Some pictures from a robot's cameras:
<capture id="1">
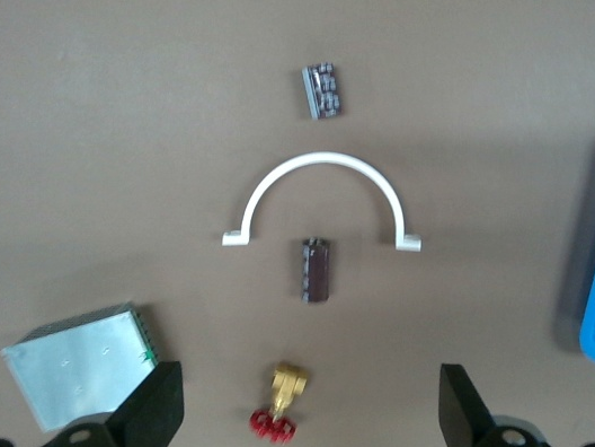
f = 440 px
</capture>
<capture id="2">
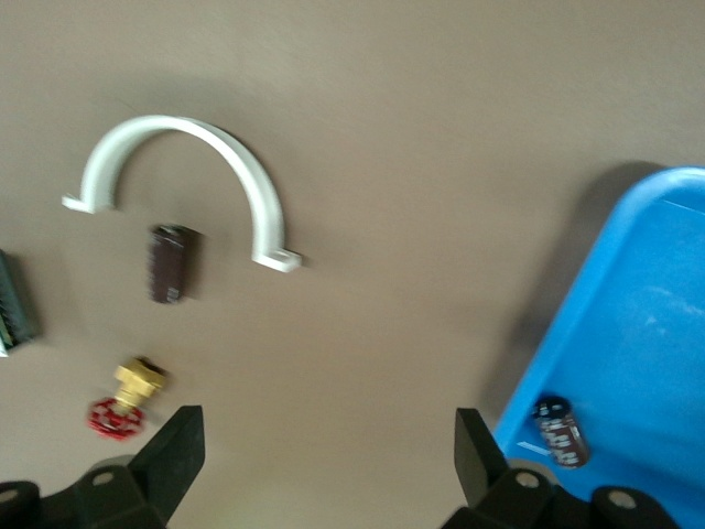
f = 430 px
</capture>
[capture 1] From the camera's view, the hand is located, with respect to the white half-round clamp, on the left.
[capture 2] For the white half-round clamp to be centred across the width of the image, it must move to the right.
